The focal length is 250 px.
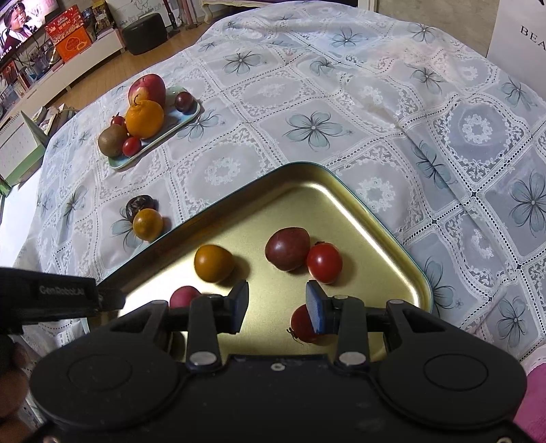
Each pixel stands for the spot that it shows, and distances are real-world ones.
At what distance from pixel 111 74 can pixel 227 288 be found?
2356mm

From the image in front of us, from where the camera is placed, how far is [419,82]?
0.957ft

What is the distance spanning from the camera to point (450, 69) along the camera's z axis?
12.36 inches

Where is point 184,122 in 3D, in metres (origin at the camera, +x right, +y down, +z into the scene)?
(-0.155, -0.166, 0.373)

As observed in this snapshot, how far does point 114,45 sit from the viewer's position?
1672 millimetres

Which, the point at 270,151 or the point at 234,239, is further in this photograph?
the point at 270,151

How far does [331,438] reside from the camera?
33 mm

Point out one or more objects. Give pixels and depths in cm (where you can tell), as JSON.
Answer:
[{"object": "television", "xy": [24, 18]}, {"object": "red tomato", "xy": [324, 262], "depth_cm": 21.1}, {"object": "table", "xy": [341, 102], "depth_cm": 35.2}]

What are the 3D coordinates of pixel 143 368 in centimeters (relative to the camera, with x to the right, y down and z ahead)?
(-3.2, 3.5, 4.7)

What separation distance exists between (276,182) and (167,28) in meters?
2.640

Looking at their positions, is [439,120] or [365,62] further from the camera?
[365,62]

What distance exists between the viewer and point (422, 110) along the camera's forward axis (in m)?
0.283

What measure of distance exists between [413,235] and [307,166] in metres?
0.140

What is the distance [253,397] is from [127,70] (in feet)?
7.659

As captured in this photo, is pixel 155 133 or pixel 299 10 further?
pixel 299 10

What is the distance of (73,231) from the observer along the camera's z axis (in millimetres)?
295

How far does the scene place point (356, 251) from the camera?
237 millimetres

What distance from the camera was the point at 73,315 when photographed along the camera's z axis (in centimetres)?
10.4
